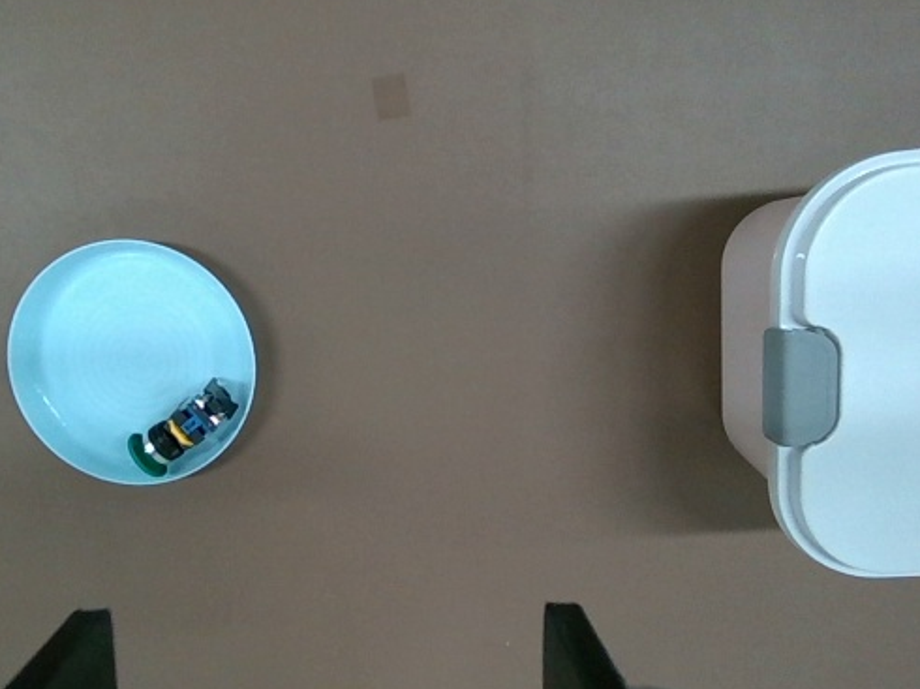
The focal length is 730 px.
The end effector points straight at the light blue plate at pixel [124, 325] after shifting 0.182 m left and 0.042 m up.
